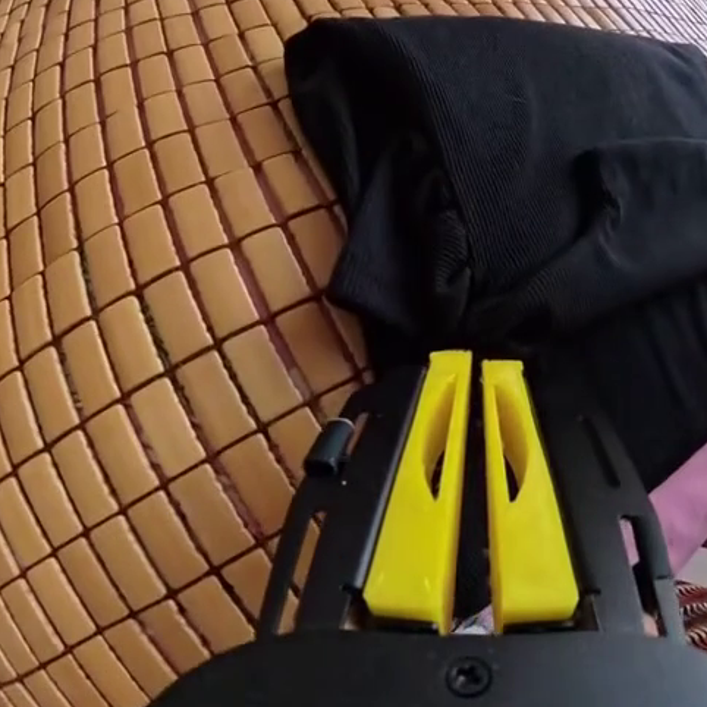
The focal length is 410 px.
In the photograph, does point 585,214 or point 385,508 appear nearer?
point 385,508

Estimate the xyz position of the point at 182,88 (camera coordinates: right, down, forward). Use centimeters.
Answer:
(-10.4, -14.1, 19.9)

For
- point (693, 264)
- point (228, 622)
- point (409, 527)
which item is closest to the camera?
point (409, 527)

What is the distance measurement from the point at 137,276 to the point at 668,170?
287 millimetres

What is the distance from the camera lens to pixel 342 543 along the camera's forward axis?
2.84 inches

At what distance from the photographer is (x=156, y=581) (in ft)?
0.48

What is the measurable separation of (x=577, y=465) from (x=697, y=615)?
55.0 cm

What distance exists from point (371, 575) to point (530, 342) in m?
0.13

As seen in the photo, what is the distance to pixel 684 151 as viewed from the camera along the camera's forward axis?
0.598ft

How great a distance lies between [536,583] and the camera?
5.8cm

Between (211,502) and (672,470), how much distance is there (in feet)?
0.72

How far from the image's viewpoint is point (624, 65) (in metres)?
0.20

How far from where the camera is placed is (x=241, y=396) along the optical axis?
16.4 cm

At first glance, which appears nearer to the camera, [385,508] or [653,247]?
[385,508]

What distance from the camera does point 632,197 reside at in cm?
17.5

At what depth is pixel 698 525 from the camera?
170 millimetres

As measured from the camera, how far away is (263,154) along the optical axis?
191 mm

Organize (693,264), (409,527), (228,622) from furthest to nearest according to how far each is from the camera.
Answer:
(693,264) → (228,622) → (409,527)

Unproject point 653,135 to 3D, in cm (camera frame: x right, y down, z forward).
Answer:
(17.7, -14.1, 18.8)

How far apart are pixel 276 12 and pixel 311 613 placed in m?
0.31

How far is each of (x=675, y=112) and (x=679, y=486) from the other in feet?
0.83

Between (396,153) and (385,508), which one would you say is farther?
(396,153)

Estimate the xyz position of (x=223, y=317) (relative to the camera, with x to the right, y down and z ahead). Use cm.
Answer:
(-5.4, -1.4, 17.0)
